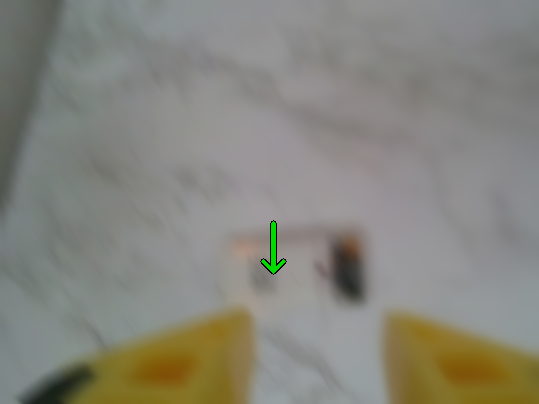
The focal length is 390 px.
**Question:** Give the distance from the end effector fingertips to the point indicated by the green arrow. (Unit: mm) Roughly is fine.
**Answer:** The point indicated by the green arrow is 215 mm away.

